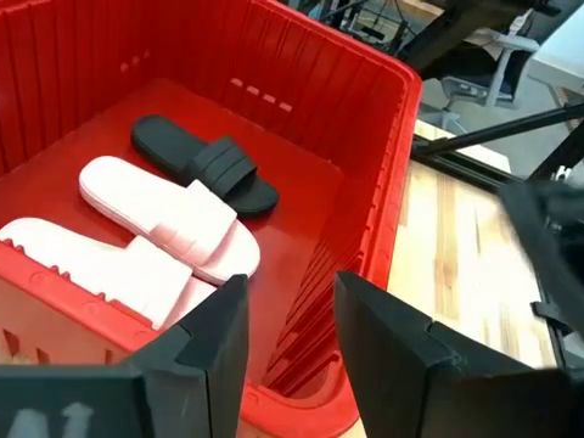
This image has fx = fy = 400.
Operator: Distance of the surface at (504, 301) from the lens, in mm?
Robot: 646 millimetres
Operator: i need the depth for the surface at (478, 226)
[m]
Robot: 0.76 metres
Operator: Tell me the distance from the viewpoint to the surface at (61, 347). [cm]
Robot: 25 centimetres
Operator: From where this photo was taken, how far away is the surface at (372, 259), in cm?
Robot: 31 centimetres
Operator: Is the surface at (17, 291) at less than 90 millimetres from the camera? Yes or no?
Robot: no
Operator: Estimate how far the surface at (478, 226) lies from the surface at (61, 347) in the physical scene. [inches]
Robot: 28 inches
